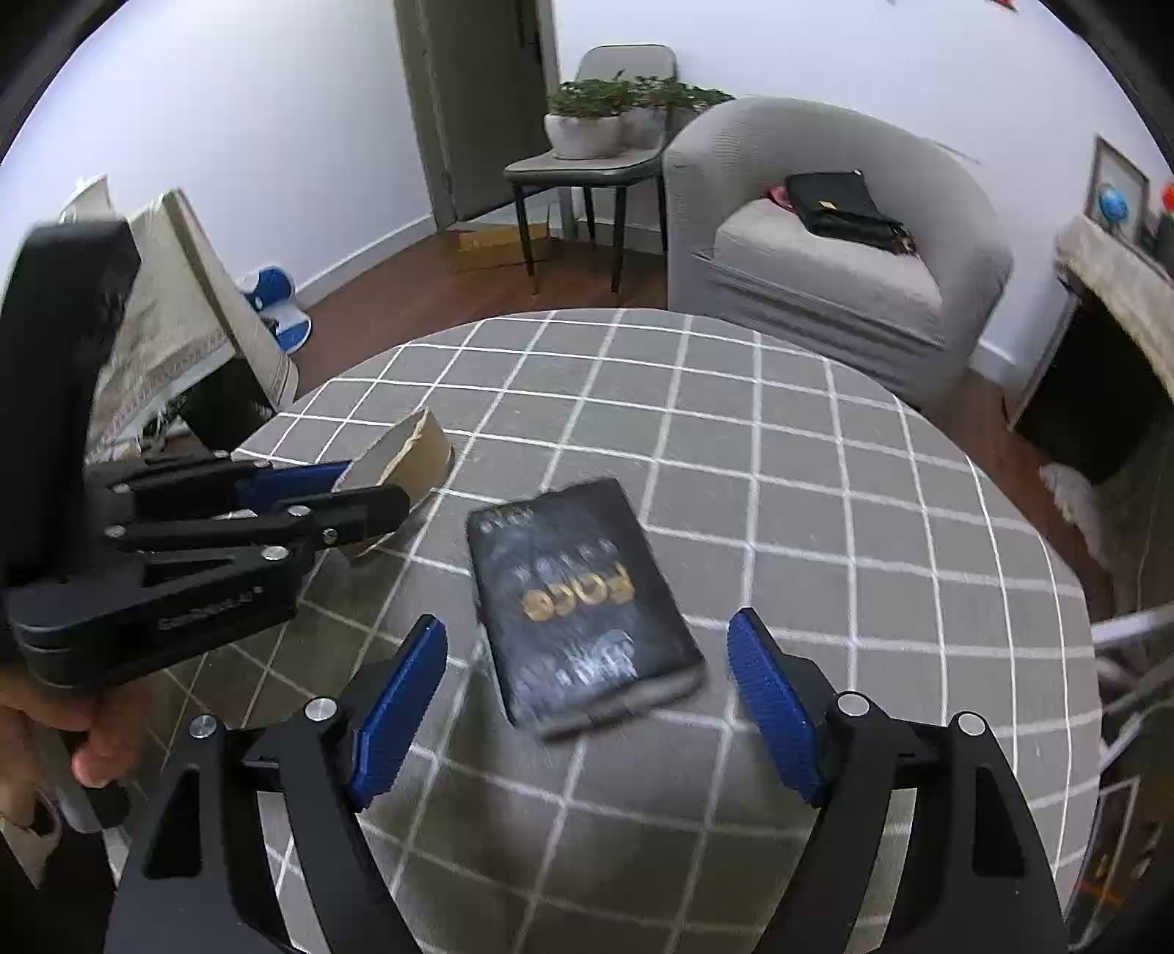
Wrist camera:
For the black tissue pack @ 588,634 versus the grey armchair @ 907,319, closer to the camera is the black tissue pack.
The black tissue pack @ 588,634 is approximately 5.2cm in width.
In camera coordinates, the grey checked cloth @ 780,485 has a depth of 17.2cm.
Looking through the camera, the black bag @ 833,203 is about 76.1cm away.
